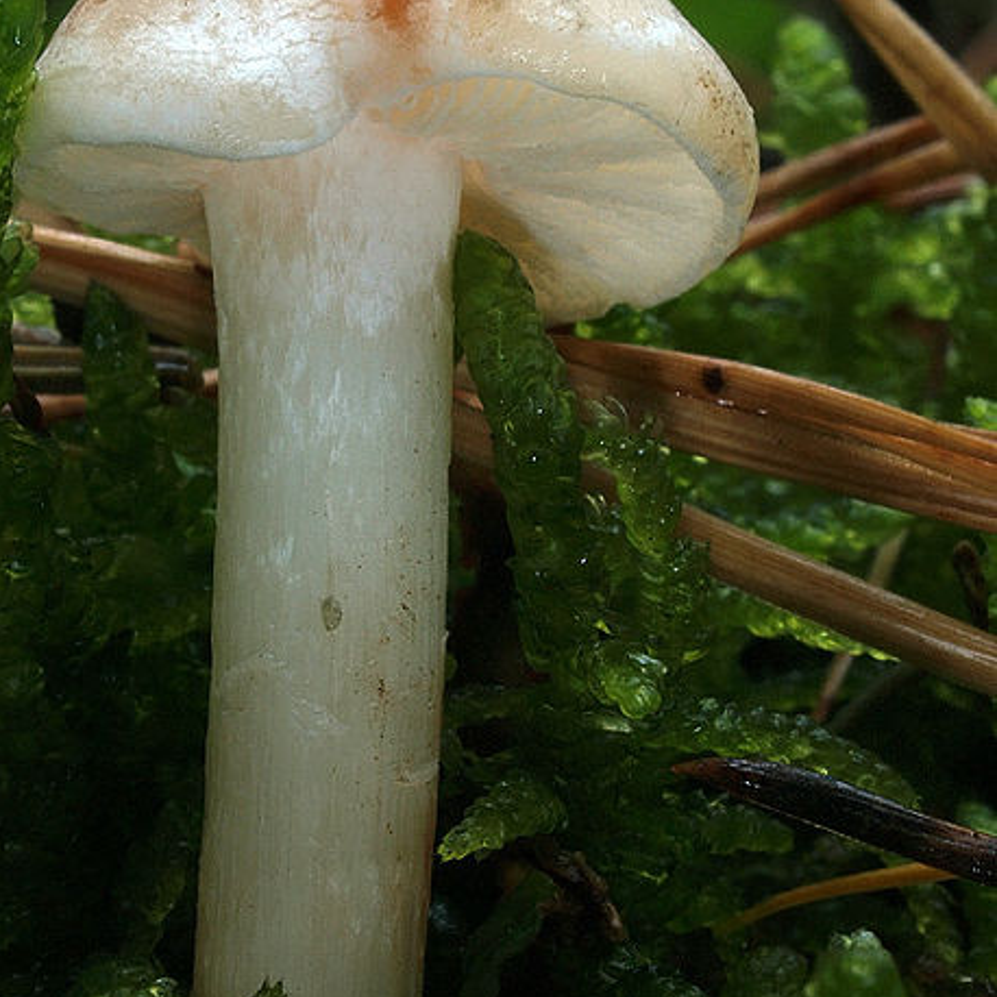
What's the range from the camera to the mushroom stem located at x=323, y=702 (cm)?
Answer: approx. 10.4cm
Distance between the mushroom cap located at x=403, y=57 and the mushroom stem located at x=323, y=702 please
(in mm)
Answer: approx. 25mm
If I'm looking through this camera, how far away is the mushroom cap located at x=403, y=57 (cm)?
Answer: approx. 9.7cm
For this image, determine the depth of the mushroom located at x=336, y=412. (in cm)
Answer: approx. 10.4cm
